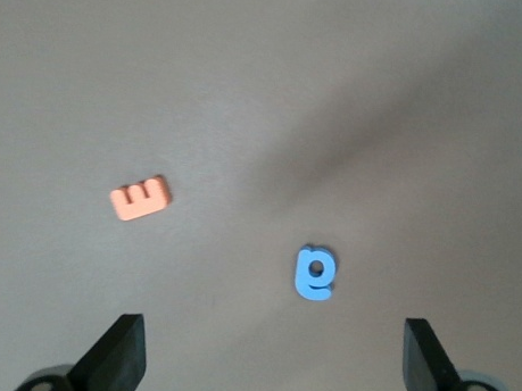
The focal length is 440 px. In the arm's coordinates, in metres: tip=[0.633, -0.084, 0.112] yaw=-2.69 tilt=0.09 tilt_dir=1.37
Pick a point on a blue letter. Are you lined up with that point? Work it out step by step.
Blue letter: at (316, 274)
Where the gripper would land: (296, 242)
Gap right in the image ≈ 0.012 m
Gap up in the image ≈ -0.020 m
Image right, in the arm's axes = (cos(yaw), sin(yaw)) = (cos(-2.69), sin(-2.69)) = (-0.900, -0.436)
Image up, in the arm's axes = (-sin(yaw), cos(yaw)) = (0.436, -0.900)
Move = gap right × image right + gap up × image up = 0.012 × (-0.900, -0.436) + (-0.020) × (0.436, -0.900) = (-0.020, 0.013) m
New position = tip + move = (0.633, -0.084) + (-0.020, 0.013) = (0.613, -0.071) m
Length of the move = √((-0.020)² + 0.013²) = 0.024 m
Lined up (within 0.02 m)? 0.024 ≥ 0.02, so no
